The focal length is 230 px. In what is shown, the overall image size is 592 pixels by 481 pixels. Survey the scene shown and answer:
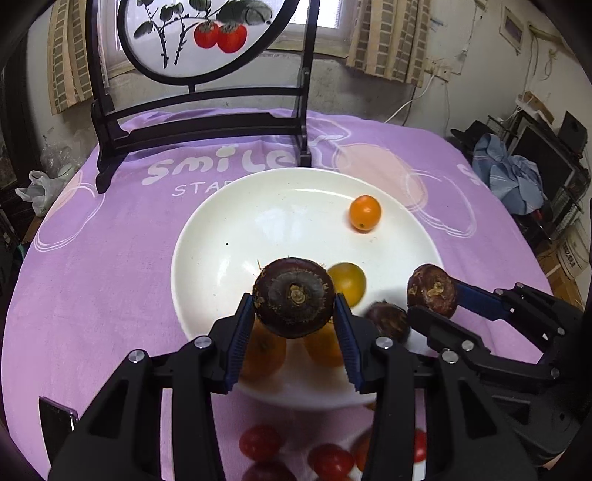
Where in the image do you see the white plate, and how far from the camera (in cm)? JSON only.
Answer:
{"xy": [207, 237], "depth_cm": 21.3}

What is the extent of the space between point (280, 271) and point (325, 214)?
0.526 feet

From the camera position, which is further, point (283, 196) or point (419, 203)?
point (419, 203)

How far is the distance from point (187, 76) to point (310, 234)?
0.292 meters

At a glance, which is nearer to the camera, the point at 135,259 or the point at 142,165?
the point at 135,259

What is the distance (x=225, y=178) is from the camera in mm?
287

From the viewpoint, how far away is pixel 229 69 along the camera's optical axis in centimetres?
22.9

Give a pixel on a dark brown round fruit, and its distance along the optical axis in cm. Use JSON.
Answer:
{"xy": [293, 296], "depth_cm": 11.0}

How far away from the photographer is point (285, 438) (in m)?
0.124

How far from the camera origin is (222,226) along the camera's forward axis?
0.228m

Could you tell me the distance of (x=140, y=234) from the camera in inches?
8.77

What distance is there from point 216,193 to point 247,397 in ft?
0.651

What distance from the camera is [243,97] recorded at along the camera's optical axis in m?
0.806

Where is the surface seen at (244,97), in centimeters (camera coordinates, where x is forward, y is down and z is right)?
(80.6, -62.1, -20.4)

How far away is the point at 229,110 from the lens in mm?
433

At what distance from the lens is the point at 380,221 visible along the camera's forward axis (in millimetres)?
256

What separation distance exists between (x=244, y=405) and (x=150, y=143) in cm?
39.6

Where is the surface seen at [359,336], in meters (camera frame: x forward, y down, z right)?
(0.085, 0.038, 0.027)

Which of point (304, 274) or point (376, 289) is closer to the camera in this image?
point (304, 274)
